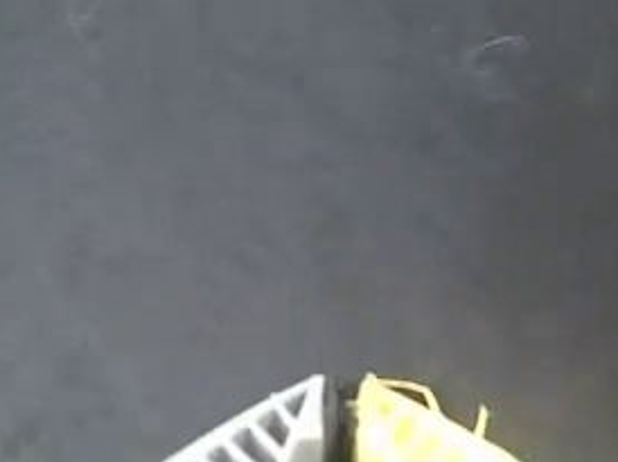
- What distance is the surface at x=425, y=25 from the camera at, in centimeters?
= 20.6
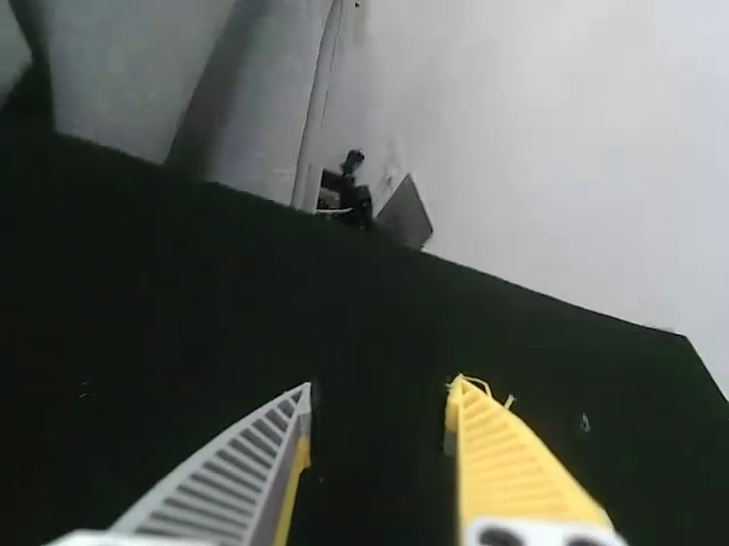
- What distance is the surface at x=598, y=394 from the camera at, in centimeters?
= 50.2
